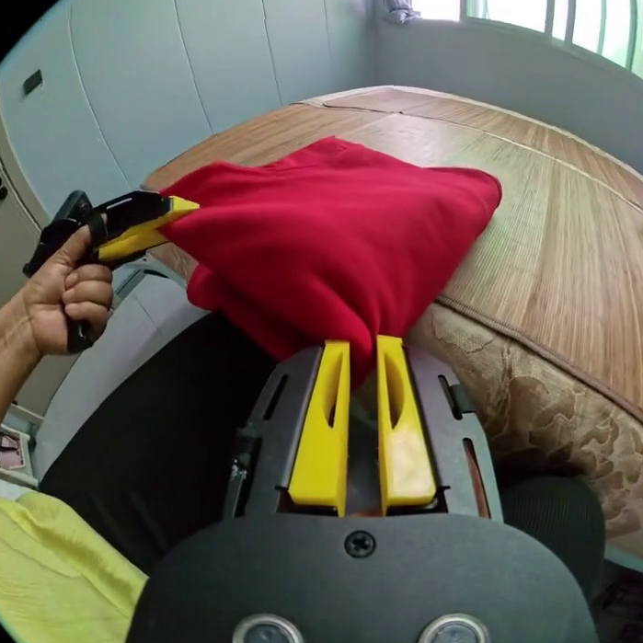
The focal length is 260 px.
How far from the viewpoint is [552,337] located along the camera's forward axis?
0.208 metres

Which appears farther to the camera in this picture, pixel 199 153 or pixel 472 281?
pixel 199 153

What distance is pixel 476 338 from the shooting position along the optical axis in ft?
0.757

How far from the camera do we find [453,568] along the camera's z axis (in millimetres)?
31

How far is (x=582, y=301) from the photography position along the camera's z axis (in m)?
0.223

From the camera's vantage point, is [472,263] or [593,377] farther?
[472,263]

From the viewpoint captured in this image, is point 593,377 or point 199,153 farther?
point 199,153

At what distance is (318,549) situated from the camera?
0.040 m

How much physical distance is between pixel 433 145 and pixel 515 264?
0.439m

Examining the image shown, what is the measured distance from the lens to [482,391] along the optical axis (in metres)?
0.217

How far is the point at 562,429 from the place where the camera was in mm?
165

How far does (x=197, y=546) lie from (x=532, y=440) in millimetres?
291

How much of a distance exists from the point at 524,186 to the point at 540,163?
0.236m

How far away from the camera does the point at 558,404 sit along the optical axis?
175 millimetres

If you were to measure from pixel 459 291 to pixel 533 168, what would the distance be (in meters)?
0.534

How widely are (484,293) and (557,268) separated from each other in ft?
0.496

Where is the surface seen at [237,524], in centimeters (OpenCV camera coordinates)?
(-2.1, 4.5, 4.7)

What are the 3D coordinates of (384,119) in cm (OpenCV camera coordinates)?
(17.7, -67.3, 69.3)

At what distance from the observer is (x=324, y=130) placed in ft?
2.180

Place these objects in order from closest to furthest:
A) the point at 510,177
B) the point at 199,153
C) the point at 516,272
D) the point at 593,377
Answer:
the point at 593,377 < the point at 516,272 < the point at 510,177 < the point at 199,153

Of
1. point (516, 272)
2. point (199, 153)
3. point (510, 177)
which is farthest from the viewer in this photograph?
point (199, 153)

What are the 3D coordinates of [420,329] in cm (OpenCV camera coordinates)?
(10.2, 0.7, 25.2)

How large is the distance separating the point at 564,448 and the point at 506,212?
36.8 centimetres
